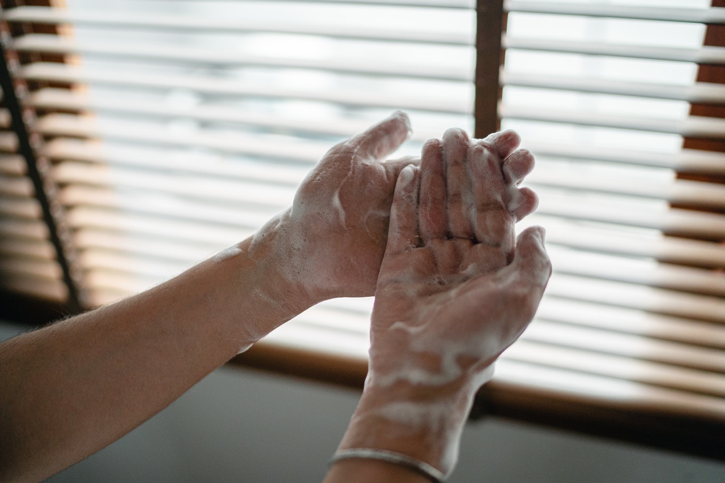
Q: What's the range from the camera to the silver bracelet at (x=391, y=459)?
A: Looks like 14.5 inches.
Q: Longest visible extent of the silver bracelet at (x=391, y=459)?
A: 2.4 inches end to end.
